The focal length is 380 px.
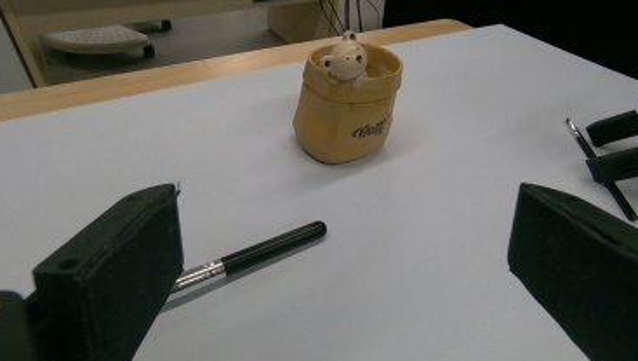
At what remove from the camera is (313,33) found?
71.27 inches

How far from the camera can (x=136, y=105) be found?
1.194 ft

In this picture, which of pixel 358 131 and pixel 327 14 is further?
pixel 327 14

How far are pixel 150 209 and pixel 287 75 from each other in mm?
382

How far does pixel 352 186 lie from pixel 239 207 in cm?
9.0

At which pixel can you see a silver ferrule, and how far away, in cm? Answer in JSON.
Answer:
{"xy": [206, 273], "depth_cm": 21.7}

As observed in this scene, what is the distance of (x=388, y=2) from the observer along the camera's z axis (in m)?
1.57

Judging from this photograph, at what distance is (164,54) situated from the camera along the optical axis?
180.9 centimetres

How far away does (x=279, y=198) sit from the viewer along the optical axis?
0.931ft

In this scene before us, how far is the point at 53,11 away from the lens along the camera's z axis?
1138mm

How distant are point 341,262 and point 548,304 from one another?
167 mm

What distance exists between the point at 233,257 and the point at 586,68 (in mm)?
557

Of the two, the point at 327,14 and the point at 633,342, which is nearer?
the point at 633,342

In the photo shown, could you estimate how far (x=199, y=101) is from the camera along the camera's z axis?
377 mm

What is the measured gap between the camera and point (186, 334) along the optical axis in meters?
0.20

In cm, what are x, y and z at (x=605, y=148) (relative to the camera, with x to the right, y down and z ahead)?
(28.2, -3.2, 37.8)

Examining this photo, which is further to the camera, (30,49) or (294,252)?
(30,49)

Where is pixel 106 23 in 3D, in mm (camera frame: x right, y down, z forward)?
(-717, -532, 1242)
